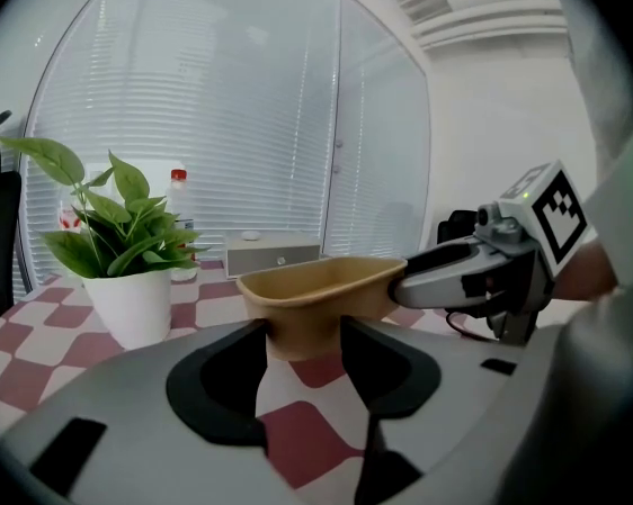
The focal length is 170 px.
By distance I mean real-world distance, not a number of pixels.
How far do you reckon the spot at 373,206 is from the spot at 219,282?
~0.80 m.
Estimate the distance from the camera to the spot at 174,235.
~0.16 m.
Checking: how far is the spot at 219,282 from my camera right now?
~0.31 m.
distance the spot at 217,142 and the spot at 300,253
~0.40 m.
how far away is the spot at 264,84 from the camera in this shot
~0.39 m.
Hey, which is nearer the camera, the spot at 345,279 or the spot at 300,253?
The spot at 345,279.
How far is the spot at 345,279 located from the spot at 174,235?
~0.20 m.
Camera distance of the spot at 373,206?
~0.85 m.
